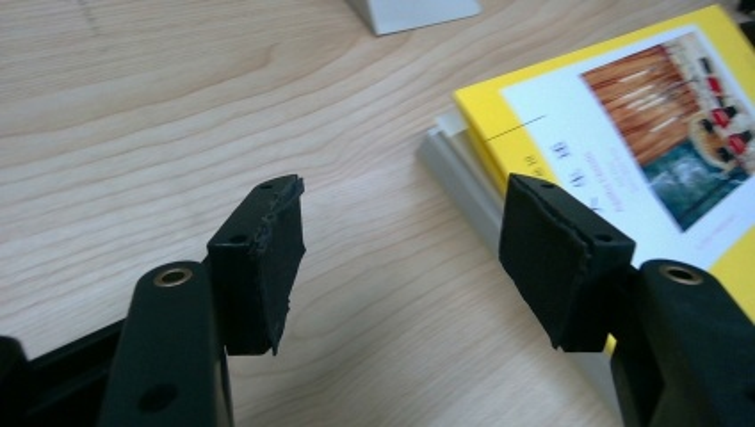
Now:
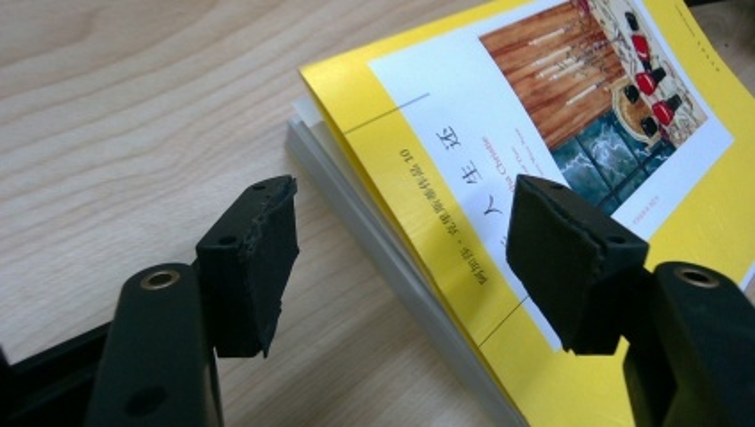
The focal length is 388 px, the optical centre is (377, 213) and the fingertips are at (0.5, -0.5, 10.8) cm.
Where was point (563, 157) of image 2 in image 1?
[651, 173]
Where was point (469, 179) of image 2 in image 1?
[576, 183]
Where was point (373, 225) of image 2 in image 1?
[496, 215]
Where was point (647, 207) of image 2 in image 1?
[725, 222]
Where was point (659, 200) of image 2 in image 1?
[736, 217]
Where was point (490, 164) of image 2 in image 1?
[592, 173]
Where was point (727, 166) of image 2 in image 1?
out of view
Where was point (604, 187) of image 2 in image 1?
[686, 202]
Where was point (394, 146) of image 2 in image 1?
[521, 153]
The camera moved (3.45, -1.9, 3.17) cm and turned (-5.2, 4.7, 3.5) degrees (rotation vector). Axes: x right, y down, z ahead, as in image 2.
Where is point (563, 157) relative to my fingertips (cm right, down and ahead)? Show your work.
Match in image 1: (651, 173)
Lens distortion: small
Corrected for the turn = (651, 173) rotated by (5.2, -4.7, -3.5) degrees = (606, 125)
Parallax in x = 606 - 563 = 43 px
Pixels from centre = 606 - 377 = 229 px
Depth = (focal length × move right - pixels from centre × move ahead) / parallax = (388 × 3.45 - 229 × 3.17) / 43 = (1338.6 - 725.93) / 43 = 612.67 / 43 = 14.2 cm
Right of the camera = (x - centre x) × depth / focal length = (563 - 377) × 14.2 / 388 = 6.8 cm
Down from the camera = (y - centre y) × depth / focal length = (157 - 213) × 14.2 / 388 = -2.0 cm
Offset = (right, down, depth) - fingertips = (6.8, -2.0, 14.2) - (0.5, -0.5, 10.8) = (6.3, -1.5, 3.4) cm
Between the fingers? no
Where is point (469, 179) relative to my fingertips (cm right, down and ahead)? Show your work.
Match in image 1: (576, 183)
Lens distortion: small
Corrected for the turn = (576, 183) rotated by (5.2, -4.7, -3.5) degrees = (536, 138)
Parallax in x = 536 - 469 = 67 px
Pixels from centre = 536 - 377 = 159 px
Depth = (focal length × move right - pixels from centre × move ahead) / parallax = (388 × 3.45 - 159 × 3.17) / 67 = (1338.6 - 504.03) / 67 = 834.57 / 67 = 12.5 cm
Right of the camera = (x - centre x) × depth / focal length = (469 - 377) × 12.5 / 388 = 3.0 cm
Down from the camera = (y - centre y) × depth / focal length = (179 - 213) × 12.5 / 388 = -1.1 cm
Offset = (right, down, depth) - fingertips = (3.0, -1.1, 12.5) - (0.5, -0.5, 10.8) = (2.5, -0.6, 1.7) cm
Between the fingers? no
